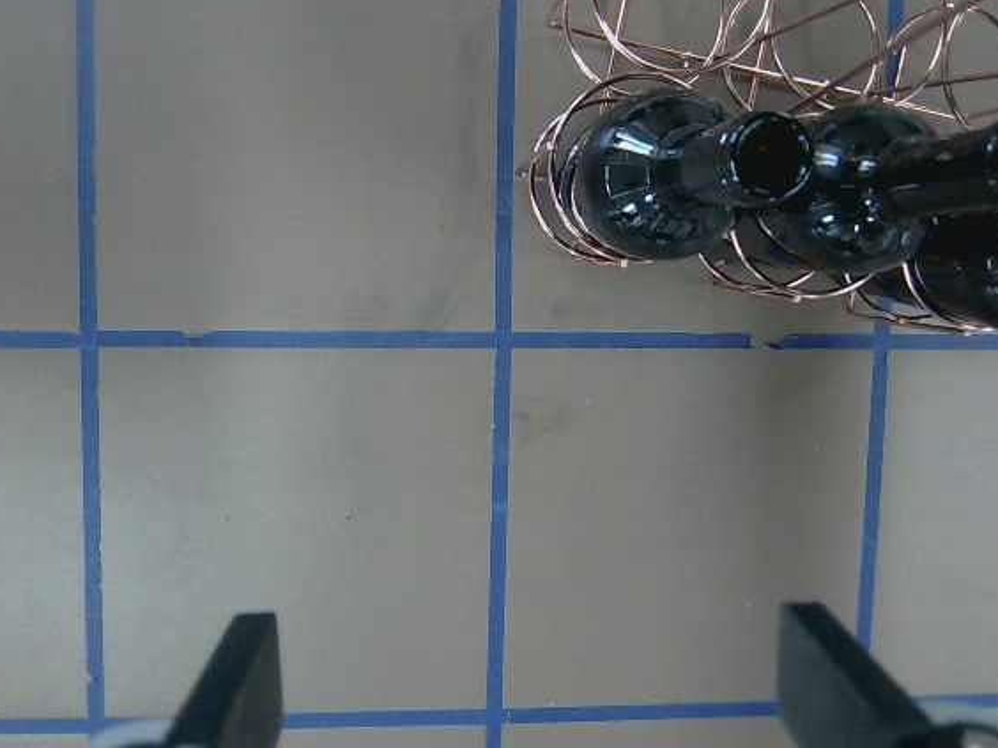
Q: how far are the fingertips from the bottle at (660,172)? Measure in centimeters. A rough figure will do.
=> Approx. 20 centimeters
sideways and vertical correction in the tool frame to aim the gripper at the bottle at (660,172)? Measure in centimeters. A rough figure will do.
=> Right 6 centimeters and up 10 centimeters
